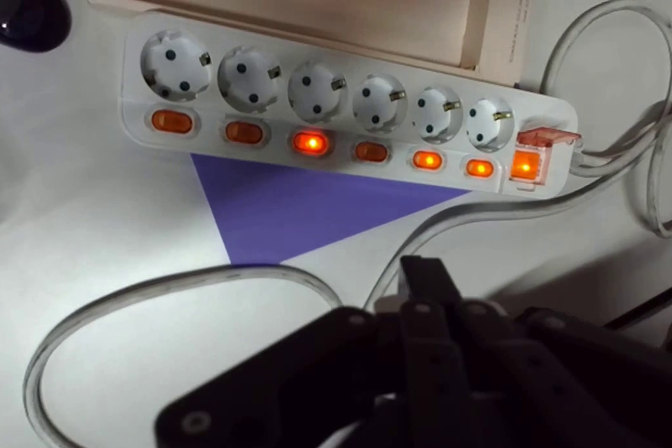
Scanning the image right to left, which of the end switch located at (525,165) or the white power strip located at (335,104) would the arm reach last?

the white power strip

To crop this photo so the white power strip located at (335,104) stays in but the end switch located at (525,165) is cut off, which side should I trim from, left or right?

right

